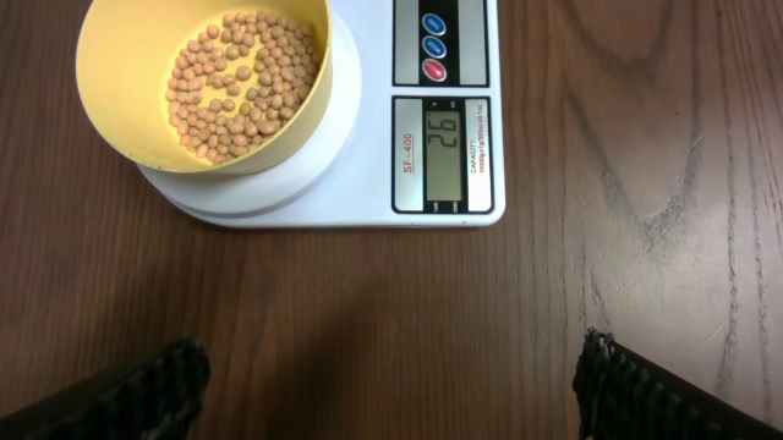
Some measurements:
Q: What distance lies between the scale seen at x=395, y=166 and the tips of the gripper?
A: 139 mm
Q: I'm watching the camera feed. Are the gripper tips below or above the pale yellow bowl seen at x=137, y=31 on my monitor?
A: below
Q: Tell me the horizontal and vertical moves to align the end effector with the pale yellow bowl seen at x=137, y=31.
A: 130 mm left, then 71 mm up
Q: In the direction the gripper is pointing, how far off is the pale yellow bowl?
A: 150 mm
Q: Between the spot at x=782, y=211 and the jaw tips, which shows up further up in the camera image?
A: the spot at x=782, y=211
